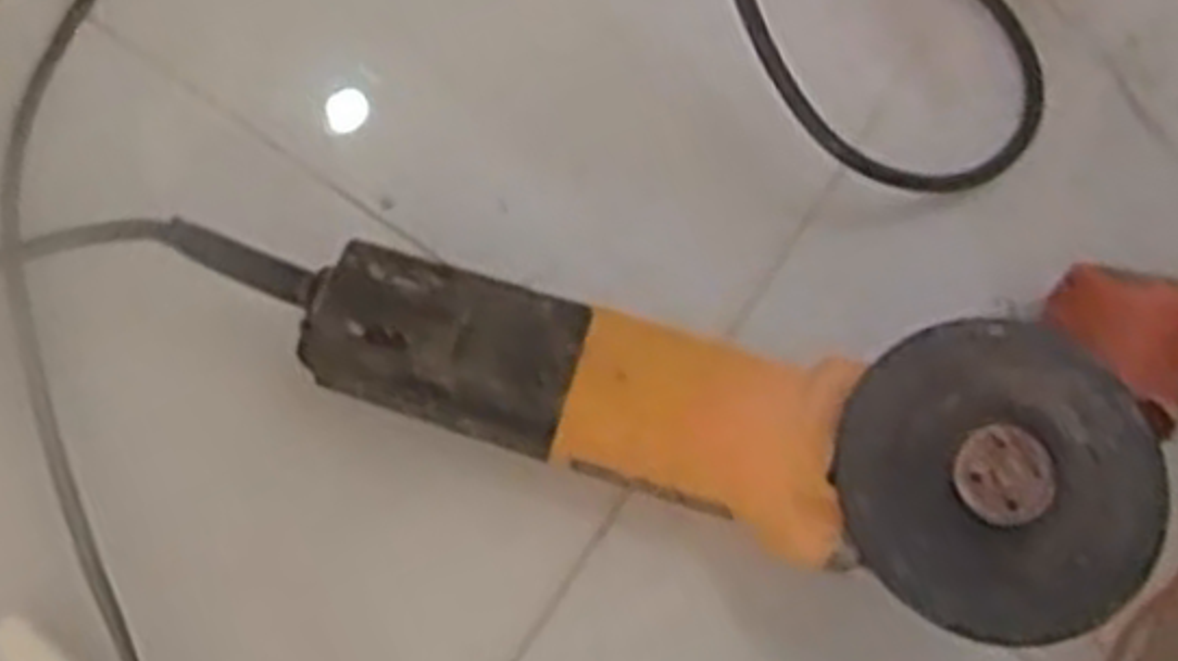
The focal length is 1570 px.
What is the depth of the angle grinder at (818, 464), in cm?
54.1
